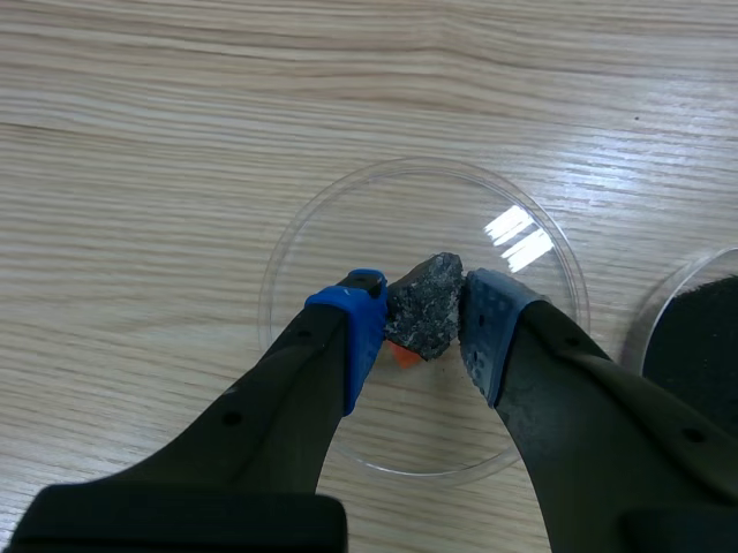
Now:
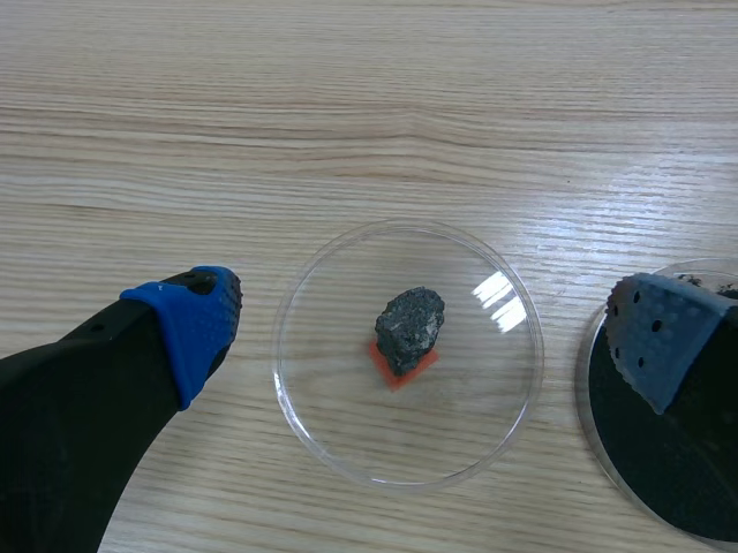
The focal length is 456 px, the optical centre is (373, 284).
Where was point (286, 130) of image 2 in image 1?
[280, 36]
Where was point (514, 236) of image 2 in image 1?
[561, 187]
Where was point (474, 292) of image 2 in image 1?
[504, 254]
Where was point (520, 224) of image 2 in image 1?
[570, 171]
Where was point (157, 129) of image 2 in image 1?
[119, 29]
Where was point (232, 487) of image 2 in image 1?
hidden
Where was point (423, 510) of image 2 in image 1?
[429, 506]
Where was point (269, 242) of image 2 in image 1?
[257, 181]
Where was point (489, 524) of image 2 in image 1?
[504, 526]
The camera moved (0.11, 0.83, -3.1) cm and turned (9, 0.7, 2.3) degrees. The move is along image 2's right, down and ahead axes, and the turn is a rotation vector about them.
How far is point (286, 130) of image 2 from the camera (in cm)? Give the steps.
Match in image 1: (280, 36)
Lens distortion: small
With the camera's turn undone = (280, 36) rotated by (-9, -0.7, -2.3) degrees = (273, 125)
Shift in x = 273 − 286 = -13 px
Pixels from centre = 273 − 373 = -100 px
Depth = (focal length × move right − pixels from centre × move ahead) / shift = (456 × 0.11 − (-100) × (-3.1)) / (-13) = (50.16 − 310) / (-13) = -259.84 / (-13) = 20.0 cm
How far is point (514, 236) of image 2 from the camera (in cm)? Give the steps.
Match in image 1: (561, 187)
Lens distortion: small
With the camera's turn undone = (561, 187) rotated by (-9, -0.7, -2.3) degrees = (548, 253)
Shift in x = 548 − 514 = 34 px
Pixels from centre = 548 − 373 = 175 px
Depth = (focal length × move right − pixels from centre × move ahead) / shift = (456 × 0.11 − 175 × (-3.1)) / 34 = (50.16 − (-542.5)) / 34 = 592.66 / 34 = 17.4 cm
